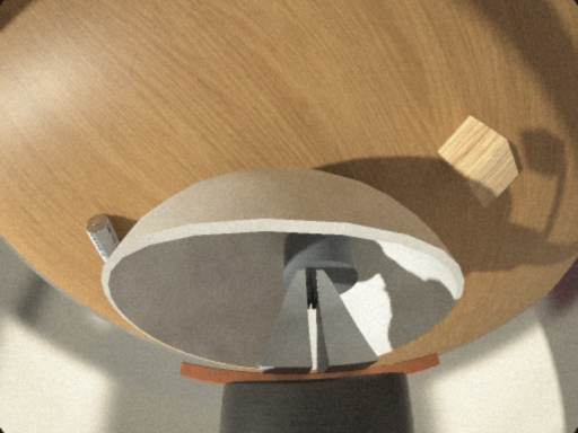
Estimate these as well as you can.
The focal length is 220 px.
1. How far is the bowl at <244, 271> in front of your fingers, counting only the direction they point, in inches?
1.2in.
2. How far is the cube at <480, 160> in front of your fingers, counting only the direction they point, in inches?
0.3in.
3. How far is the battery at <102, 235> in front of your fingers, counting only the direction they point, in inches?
0.7in.
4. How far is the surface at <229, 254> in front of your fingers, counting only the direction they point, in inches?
1.2in.
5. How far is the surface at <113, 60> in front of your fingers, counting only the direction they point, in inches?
1.3in.
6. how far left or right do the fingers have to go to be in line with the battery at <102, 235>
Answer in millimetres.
147mm left.
